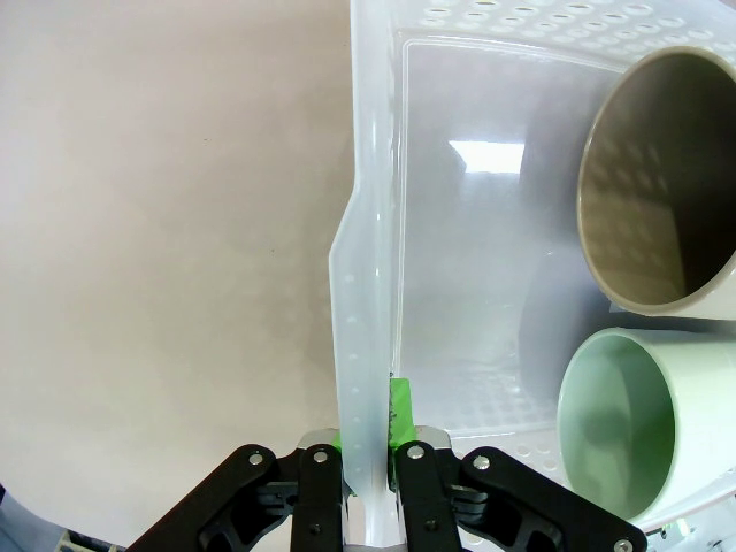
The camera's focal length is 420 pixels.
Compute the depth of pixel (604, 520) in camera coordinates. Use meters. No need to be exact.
0.08 meters.
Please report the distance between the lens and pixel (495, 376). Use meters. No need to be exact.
0.21 meters.
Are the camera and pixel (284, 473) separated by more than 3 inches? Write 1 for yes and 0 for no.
1
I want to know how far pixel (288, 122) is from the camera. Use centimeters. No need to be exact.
17 centimeters.
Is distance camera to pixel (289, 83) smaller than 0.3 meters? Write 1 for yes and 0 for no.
1
